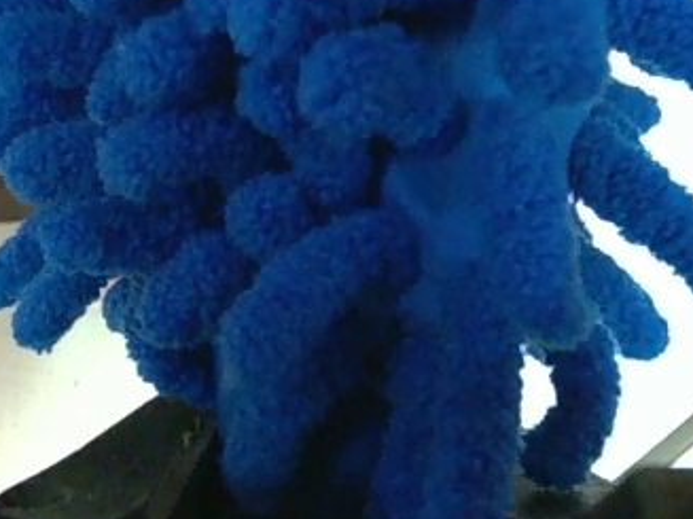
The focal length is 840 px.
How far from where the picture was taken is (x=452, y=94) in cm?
7.0

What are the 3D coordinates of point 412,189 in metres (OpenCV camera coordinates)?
(0.006, -0.006, 0.074)

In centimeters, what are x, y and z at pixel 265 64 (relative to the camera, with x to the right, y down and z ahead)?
(-0.7, -1.7, 7.2)

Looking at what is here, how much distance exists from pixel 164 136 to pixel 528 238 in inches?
1.34

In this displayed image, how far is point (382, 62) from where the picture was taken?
6.7 cm

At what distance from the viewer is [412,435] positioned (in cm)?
7.7

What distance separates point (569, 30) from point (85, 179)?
0.160 feet

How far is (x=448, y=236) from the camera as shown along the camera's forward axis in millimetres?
73

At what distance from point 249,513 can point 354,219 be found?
0.033m

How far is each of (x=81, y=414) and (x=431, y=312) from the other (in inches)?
6.48

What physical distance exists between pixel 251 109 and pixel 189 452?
3.7 cm

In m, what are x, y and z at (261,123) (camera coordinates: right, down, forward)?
(-0.008, -0.012, 0.075)

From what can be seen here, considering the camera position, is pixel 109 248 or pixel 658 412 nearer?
pixel 109 248

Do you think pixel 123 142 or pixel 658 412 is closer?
pixel 123 142

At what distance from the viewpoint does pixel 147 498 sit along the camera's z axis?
7.2 cm

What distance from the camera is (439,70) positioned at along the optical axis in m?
0.070

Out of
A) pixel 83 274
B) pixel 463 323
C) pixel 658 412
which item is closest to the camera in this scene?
pixel 463 323

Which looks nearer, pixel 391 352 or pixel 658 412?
pixel 391 352

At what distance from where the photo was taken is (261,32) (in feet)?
0.225

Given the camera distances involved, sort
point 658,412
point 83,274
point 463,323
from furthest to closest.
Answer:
point 658,412 → point 83,274 → point 463,323

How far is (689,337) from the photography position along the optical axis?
0.197 meters

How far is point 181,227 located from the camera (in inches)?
3.30
